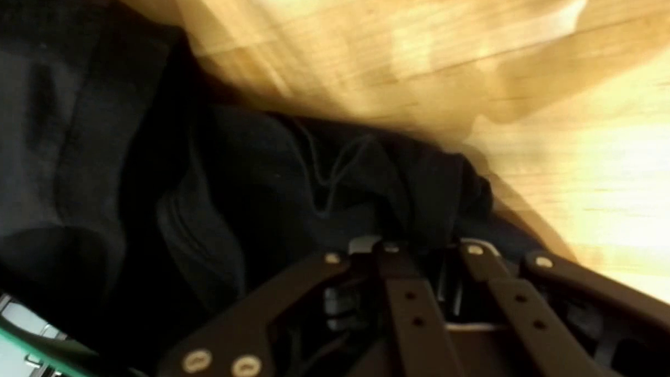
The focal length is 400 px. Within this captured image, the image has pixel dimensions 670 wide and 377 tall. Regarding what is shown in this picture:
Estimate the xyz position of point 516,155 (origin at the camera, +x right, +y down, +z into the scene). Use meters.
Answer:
(0.074, -0.013, 0.164)

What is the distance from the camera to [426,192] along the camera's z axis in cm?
14.3

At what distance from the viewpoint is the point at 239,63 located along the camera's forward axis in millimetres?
168

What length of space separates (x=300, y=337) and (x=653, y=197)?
0.148m

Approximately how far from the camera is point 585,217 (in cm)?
17.7

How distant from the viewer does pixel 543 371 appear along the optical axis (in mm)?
72

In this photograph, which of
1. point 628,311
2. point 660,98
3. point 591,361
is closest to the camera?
point 591,361

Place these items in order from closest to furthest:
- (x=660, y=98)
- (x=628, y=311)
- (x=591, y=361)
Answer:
1. (x=591, y=361)
2. (x=628, y=311)
3. (x=660, y=98)

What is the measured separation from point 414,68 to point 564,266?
8.2 centimetres

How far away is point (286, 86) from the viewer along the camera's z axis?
0.562 feet

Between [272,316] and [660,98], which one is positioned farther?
[660,98]

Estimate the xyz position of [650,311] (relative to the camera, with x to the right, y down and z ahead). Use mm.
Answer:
(77, 30, 98)

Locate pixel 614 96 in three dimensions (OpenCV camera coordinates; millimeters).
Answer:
(92, -30, 133)

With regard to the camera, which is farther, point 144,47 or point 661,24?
point 144,47

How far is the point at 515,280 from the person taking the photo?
0.337 ft

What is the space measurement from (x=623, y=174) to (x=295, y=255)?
13.6 centimetres

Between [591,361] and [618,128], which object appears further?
[618,128]

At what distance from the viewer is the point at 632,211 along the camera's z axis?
0.546 feet

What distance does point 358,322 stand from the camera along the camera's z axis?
0.123 meters

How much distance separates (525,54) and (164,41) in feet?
0.445

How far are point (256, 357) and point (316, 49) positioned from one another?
0.111 metres

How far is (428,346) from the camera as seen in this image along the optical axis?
0.077m

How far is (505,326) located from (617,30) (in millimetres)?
93
